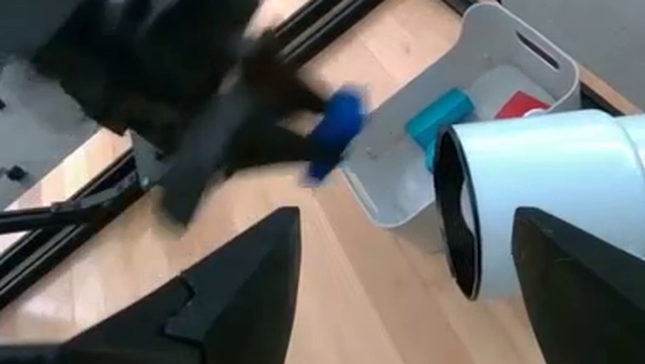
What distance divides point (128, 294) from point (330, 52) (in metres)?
0.369

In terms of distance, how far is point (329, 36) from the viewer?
0.670 metres

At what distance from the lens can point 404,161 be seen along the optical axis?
20.53 inches

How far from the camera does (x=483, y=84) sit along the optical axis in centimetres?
51.4

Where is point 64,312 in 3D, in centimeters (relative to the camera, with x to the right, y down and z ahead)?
(-31.2, 15.7, 69.8)

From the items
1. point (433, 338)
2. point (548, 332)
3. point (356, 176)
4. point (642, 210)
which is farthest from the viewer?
point (356, 176)

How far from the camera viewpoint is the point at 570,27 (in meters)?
1.512

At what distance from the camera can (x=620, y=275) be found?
0.237 ft

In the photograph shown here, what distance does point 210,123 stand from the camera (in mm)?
264

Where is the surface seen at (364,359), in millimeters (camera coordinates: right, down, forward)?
(36, 146, 461)

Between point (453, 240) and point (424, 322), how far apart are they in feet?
0.439

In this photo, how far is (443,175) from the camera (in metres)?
0.349

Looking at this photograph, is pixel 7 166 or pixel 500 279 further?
pixel 7 166

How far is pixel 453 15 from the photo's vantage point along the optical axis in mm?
587

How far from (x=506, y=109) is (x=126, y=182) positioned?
486 mm

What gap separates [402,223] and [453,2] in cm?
30.2

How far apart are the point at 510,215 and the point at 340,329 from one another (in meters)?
0.253

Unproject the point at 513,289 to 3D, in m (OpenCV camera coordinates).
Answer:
(0.100, 0.056, 0.281)

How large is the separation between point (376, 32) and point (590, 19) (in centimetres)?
114.2

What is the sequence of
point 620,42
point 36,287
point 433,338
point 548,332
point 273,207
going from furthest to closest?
point 620,42 > point 36,287 > point 273,207 > point 433,338 > point 548,332

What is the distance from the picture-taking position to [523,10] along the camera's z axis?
64.00 inches

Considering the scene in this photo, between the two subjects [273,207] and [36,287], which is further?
[36,287]

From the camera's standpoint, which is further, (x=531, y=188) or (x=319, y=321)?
(x=319, y=321)
